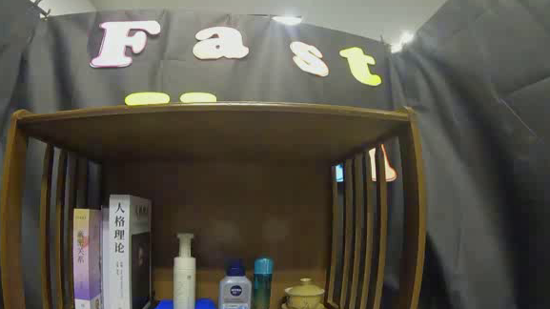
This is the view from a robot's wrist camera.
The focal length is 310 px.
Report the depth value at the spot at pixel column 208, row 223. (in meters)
0.658
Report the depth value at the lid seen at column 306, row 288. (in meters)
0.566
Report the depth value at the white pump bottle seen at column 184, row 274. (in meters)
0.519
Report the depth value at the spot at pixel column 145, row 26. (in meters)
1.244
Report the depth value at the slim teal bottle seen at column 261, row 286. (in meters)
0.546
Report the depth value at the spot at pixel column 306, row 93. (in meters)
1.320
